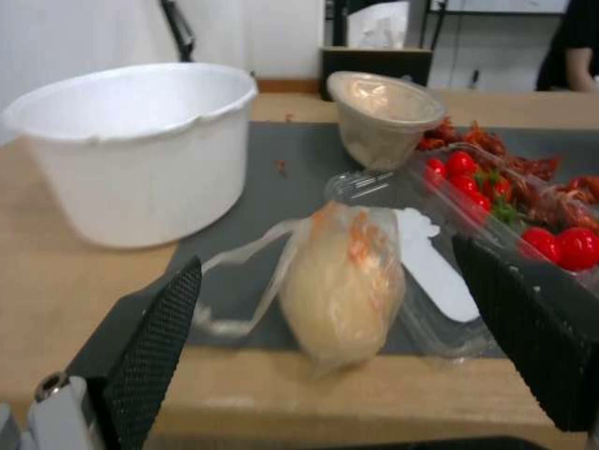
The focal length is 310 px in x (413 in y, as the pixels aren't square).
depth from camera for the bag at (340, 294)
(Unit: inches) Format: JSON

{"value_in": 7.0}

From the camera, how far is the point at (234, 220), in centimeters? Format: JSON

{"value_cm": 32.4}

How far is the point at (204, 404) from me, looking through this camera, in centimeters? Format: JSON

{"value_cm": 18.6}

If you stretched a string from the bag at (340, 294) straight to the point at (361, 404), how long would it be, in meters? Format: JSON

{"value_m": 0.054}

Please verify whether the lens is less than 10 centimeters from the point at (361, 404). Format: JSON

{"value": false}

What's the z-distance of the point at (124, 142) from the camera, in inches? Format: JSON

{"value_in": 8.8}

